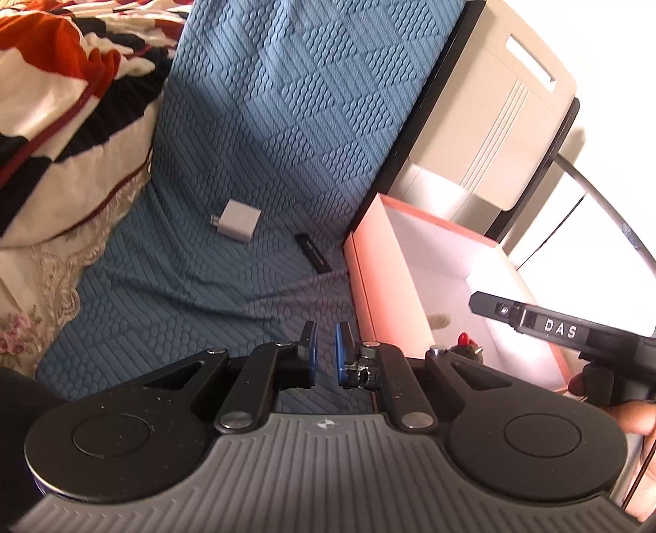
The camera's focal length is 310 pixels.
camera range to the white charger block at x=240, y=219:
43.7 centimetres
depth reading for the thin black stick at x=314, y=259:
47.7 centimetres
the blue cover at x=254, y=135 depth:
41.4 centimetres
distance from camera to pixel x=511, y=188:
53.8 centimetres
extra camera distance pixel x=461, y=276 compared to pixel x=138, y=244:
28.5 centimetres
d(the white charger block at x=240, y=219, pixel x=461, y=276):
47.6 centimetres
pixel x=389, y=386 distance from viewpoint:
7.3 centimetres
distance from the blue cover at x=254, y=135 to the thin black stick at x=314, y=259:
20.9 centimetres
